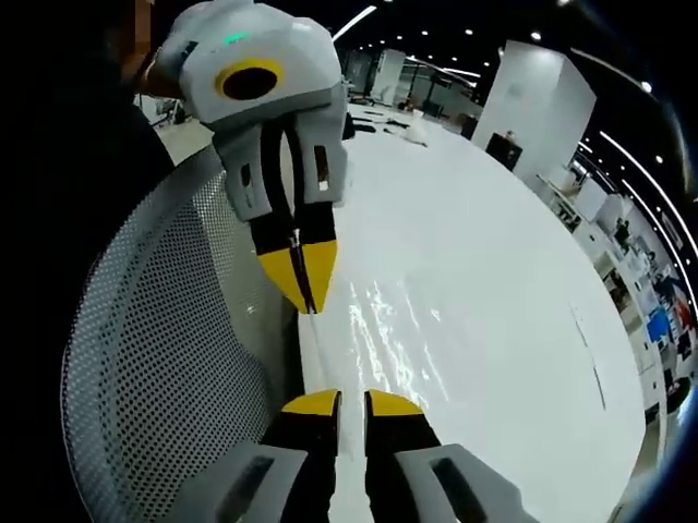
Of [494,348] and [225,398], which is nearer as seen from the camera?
[225,398]

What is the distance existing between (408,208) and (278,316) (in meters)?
0.322

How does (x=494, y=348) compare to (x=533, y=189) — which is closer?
(x=494, y=348)

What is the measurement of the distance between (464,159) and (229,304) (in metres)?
1.036

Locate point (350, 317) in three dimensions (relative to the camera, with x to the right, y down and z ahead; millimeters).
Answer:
(1, 43, 254)

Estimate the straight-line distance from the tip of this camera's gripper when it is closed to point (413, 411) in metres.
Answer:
0.045

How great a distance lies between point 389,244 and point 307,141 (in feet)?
0.819

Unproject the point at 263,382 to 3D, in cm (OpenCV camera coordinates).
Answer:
(-8.1, 9.8, 19.1)

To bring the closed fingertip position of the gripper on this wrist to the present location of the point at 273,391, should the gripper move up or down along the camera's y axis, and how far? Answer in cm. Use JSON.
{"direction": "down", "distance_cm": 5.1}

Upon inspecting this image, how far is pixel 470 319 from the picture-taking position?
28.4 centimetres

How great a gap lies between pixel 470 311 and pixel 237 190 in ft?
1.024

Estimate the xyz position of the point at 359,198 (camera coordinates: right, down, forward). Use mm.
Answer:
(18, -151, 412)

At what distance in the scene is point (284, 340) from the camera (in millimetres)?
229

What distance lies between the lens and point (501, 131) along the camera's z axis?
71.28 inches

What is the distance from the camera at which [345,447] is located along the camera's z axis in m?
0.167

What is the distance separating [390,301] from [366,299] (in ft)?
0.101

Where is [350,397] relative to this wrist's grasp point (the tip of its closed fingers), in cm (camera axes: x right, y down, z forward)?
(-1.1, 5.7, 7.2)

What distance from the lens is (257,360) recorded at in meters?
0.203

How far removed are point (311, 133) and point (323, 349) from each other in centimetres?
19.2

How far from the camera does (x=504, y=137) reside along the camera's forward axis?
1739 mm

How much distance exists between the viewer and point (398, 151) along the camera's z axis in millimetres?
654

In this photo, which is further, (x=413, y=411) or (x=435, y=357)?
(x=435, y=357)

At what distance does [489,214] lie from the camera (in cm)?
51.5

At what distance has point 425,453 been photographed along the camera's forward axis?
0.051 meters

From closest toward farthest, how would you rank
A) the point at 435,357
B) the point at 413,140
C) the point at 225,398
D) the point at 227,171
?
the point at 227,171 → the point at 225,398 → the point at 435,357 → the point at 413,140

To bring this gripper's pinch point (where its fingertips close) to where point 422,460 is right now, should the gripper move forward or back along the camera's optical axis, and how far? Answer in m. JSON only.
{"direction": "back", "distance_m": 0.080}

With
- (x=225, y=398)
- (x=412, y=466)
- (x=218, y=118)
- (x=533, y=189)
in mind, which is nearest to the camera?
(x=412, y=466)
